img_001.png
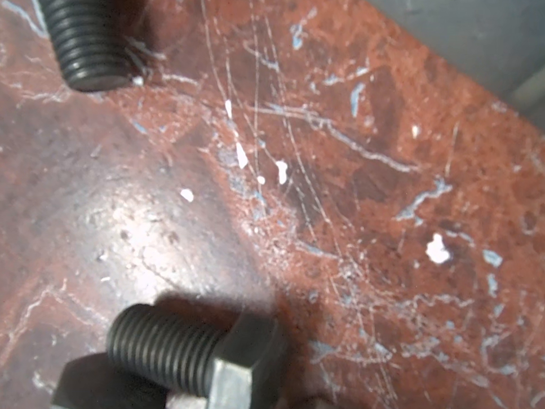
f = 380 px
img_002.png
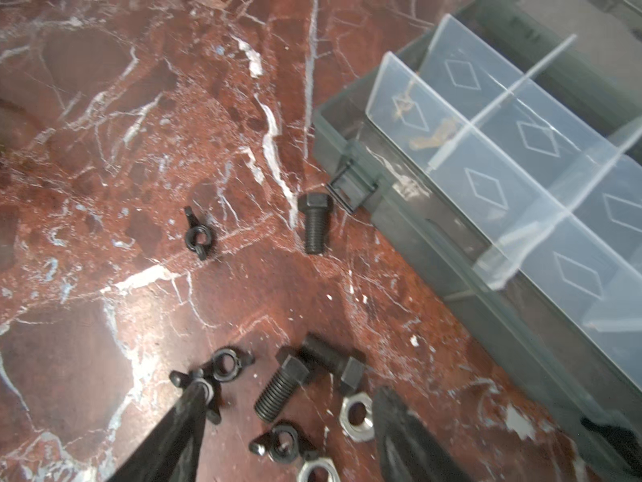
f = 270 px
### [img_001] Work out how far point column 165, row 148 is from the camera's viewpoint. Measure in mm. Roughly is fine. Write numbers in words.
one hundred five millimetres

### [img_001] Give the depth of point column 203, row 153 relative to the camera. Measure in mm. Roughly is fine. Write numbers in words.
one hundred two millimetres

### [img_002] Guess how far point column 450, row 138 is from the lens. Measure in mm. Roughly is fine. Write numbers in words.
one hundred ninety-nine millimetres

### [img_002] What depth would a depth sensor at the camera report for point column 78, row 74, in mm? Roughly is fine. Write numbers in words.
two hundred twenty-five millimetres

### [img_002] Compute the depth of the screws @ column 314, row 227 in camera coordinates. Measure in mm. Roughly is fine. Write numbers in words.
one hundred ninety-nine millimetres

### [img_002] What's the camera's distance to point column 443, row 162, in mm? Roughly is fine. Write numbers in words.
two hundred sixteen millimetres

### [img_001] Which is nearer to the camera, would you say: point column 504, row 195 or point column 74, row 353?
point column 504, row 195

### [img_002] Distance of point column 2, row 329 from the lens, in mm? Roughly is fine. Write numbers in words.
one hundred fifty-eight millimetres

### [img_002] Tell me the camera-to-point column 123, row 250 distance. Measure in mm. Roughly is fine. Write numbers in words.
one hundred eighty-six millimetres

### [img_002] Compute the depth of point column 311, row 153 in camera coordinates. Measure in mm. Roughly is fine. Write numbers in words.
two hundred thirty-five millimetres

